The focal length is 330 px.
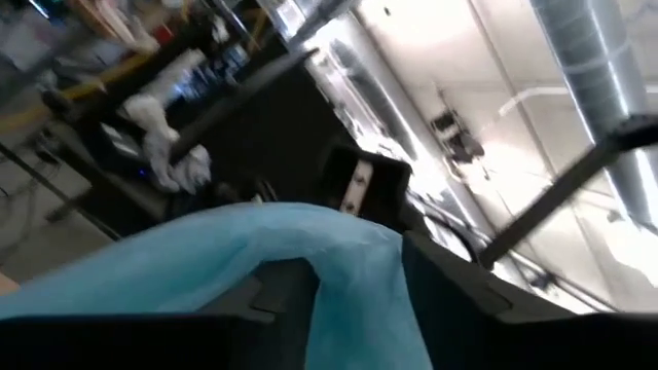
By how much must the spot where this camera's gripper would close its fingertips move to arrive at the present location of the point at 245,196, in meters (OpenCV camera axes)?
(-0.133, -0.007, 0.364)

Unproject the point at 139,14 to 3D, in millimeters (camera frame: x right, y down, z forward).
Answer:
(-1373, -1238, 2353)

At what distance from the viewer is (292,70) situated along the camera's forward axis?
0.803 meters

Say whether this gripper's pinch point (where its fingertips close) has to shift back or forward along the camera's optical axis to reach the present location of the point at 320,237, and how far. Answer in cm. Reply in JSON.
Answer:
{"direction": "back", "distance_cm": 2.0}

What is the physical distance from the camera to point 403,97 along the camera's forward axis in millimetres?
4472

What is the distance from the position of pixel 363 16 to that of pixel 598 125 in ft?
9.639

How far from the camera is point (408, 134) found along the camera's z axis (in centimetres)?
454.5

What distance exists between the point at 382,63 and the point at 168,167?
13.048 ft

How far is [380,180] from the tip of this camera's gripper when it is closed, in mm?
124

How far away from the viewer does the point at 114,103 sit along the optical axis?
794 millimetres

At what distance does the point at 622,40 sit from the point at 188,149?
2126 mm

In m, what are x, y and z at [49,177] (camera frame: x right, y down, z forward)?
(-1.794, -0.070, 2.097)

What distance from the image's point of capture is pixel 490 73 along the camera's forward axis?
3.049m

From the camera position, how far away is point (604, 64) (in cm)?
170.9

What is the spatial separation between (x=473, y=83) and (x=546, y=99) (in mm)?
752

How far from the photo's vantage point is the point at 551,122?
9.454 feet

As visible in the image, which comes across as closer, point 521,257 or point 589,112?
point 589,112

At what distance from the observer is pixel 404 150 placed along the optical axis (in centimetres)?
490.3

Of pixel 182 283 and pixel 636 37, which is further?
pixel 636 37

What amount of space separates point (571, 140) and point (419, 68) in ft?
5.755

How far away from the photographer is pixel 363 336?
94mm

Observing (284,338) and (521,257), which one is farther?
(521,257)

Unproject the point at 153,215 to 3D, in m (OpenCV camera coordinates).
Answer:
(-0.431, 0.066, 0.802)

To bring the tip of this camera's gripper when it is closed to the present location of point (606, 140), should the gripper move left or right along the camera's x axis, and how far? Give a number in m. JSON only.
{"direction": "right", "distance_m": 0.499}

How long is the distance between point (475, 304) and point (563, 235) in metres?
4.507

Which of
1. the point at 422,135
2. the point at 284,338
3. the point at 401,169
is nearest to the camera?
the point at 284,338

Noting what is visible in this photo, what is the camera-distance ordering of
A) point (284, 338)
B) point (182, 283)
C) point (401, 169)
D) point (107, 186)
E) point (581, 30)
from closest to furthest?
1. point (284, 338)
2. point (182, 283)
3. point (401, 169)
4. point (107, 186)
5. point (581, 30)
